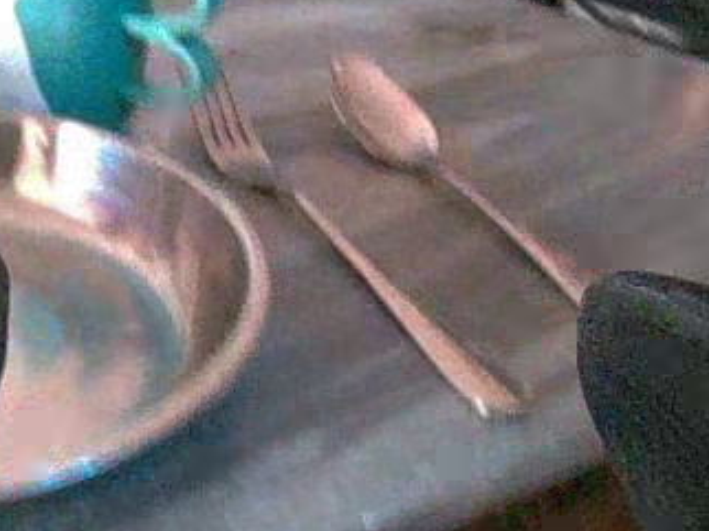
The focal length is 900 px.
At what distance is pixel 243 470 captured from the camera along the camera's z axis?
200mm

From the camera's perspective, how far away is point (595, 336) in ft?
0.342

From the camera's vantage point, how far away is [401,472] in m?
0.212

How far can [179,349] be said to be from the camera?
0.729 feet

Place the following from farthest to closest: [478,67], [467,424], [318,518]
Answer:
1. [478,67]
2. [467,424]
3. [318,518]

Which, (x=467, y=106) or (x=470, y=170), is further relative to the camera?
(x=467, y=106)

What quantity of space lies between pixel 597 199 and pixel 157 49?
20.6cm

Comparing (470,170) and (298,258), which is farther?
(470,170)

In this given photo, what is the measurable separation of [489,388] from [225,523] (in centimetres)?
8.7

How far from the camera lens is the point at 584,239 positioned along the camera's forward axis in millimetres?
327

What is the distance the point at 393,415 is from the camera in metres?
0.227

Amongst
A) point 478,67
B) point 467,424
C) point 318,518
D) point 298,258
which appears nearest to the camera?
point 318,518

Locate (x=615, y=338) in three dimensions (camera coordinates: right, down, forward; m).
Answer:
(0.028, 0.008, 0.100)

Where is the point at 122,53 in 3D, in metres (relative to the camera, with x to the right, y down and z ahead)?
(-0.075, -0.068, 0.276)

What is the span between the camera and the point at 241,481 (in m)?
0.197

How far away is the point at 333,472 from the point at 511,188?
17.6 centimetres

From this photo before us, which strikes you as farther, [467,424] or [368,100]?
[368,100]

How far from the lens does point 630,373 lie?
96 millimetres

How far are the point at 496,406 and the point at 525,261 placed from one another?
0.260 feet

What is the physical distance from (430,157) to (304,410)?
0.156 meters

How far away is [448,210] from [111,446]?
0.189 meters

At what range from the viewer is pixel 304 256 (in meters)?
0.278

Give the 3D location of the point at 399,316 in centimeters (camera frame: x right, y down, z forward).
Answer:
(1.2, 1.4, 26.1)
